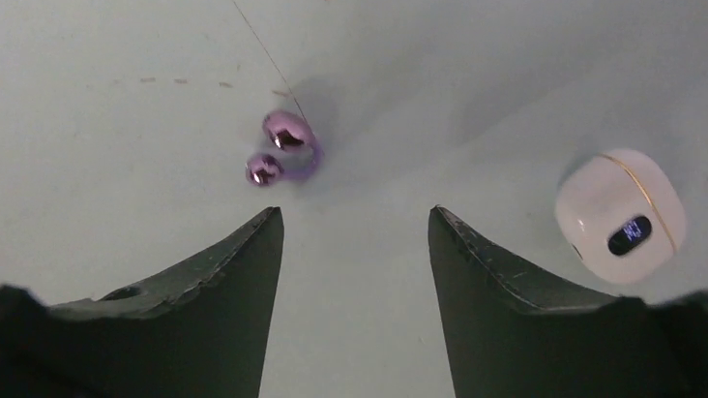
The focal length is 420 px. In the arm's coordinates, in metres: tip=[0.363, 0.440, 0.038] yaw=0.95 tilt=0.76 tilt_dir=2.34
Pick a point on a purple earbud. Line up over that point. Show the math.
Purple earbud: pixel (285, 127)
Where the gripper would land: (348, 205)
Gap right in the image ≈ -0.023 m
Gap up in the image ≈ 0.031 m
Image right, in the arm's axes = (cos(yaw), sin(yaw)) = (cos(0.95), sin(0.95)) = (0.582, 0.813)
Image up, in the arm's axes = (-sin(yaw), cos(yaw)) = (-0.813, 0.582)
Move = gap right · image right + gap up · image up = -0.023 · (0.582, 0.813) + 0.031 · (-0.813, 0.582) = (-0.039, -0.001) m
Target = tip + move = (0.363, 0.440) + (-0.039, -0.001) = (0.324, 0.439) m
Length of the move = √((-0.039)² + (-0.001)²) = 0.039 m
Lined up to begin with (within 0.02 m)? 0.039 ≥ 0.02, so no
